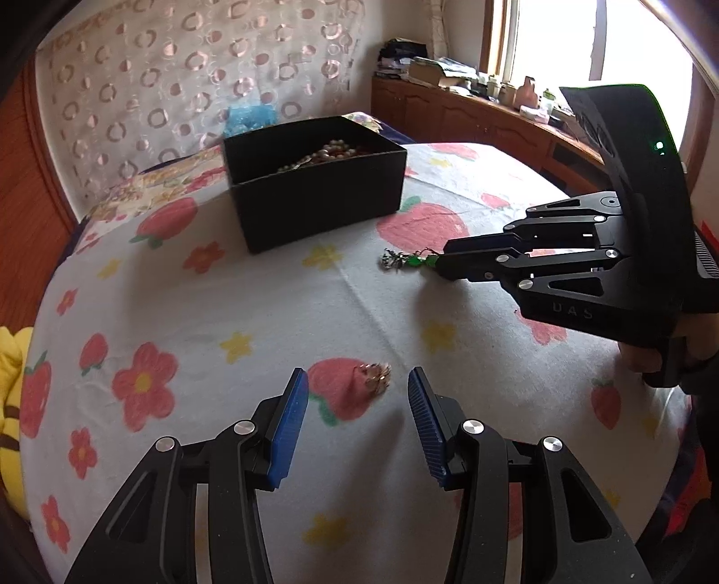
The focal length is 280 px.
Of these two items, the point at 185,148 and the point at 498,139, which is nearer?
the point at 498,139

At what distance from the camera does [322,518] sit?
0.092 m

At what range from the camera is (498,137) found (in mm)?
1108

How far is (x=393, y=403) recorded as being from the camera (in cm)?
12.8

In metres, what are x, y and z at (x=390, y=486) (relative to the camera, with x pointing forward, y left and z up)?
(0.103, -0.014, -0.079)

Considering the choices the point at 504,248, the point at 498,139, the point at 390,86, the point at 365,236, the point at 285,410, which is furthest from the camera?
the point at 390,86

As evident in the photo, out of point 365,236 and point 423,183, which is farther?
point 423,183

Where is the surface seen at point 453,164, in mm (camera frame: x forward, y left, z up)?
(305, -121, 180)

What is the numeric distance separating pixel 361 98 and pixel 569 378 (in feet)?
7.769

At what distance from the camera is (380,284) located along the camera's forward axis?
0.573ft

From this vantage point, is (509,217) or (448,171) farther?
(448,171)

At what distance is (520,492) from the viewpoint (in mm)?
96

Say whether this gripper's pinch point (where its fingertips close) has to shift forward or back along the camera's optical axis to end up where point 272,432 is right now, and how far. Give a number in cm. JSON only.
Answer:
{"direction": "back", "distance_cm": 5.5}

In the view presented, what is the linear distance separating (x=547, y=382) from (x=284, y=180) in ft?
0.663

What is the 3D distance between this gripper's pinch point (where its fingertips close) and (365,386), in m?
0.007

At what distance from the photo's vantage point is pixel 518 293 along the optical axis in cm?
11.5

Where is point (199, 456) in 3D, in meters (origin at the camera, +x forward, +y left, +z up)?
(0.065, 0.049, -0.046)

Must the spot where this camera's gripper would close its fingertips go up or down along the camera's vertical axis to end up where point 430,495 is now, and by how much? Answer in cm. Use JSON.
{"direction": "down", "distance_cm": 5.0}

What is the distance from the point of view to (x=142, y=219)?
22.9 cm

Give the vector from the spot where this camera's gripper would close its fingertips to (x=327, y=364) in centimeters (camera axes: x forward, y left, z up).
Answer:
(0.9, 1.6, 0.5)

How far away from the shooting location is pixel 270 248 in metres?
0.191

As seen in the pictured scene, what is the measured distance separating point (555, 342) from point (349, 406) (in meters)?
0.139

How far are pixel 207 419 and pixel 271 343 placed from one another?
55 mm

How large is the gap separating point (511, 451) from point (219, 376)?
0.454 feet

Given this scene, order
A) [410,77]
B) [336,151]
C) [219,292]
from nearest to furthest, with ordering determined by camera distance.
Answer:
[219,292]
[336,151]
[410,77]

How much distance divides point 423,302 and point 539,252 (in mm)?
134

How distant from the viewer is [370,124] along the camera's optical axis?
3.786 ft
